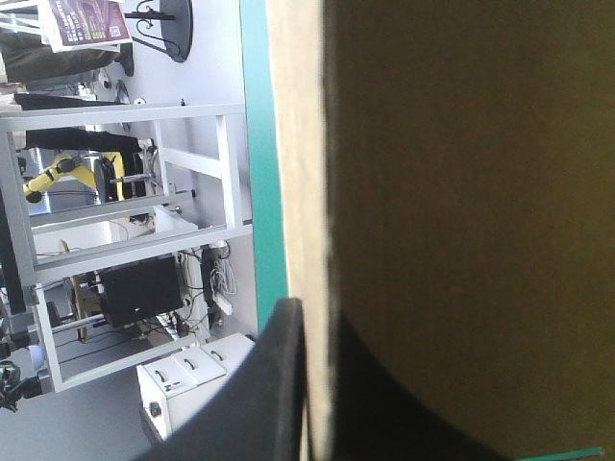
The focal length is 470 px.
Of the point at (152,20) and the point at (58,265), the more distant from the viewpoint is the point at (152,20).
Measured in 3D, the distance from the point at (103,81) to the point at (182,183) is 1.4 m.
In camera coordinates, the point at (110,406) has a depth of 2.8 m.
Of the two, the point at (253,334) and the point at (182,183), the farther is the point at (182,183).
Judging by eye, the point at (103,81) is 3.7 m from the camera.
From the viewpoint of this photo, the point at (189,391) is 2.0 m away.
